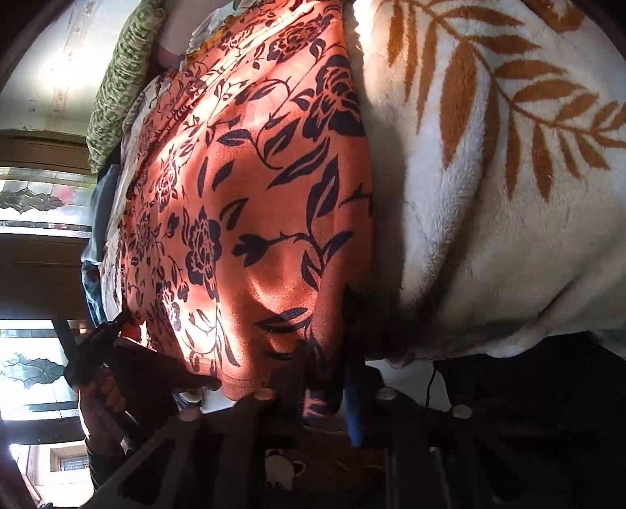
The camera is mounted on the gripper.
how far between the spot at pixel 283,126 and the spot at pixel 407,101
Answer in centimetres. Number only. 8.0
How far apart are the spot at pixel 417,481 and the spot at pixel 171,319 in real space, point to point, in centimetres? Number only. 25.7
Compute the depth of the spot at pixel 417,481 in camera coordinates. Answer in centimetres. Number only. 3.5
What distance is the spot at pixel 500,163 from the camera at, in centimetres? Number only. 7.4
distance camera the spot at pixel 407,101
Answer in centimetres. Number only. 9.5
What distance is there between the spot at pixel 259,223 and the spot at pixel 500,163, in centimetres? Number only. 12.4
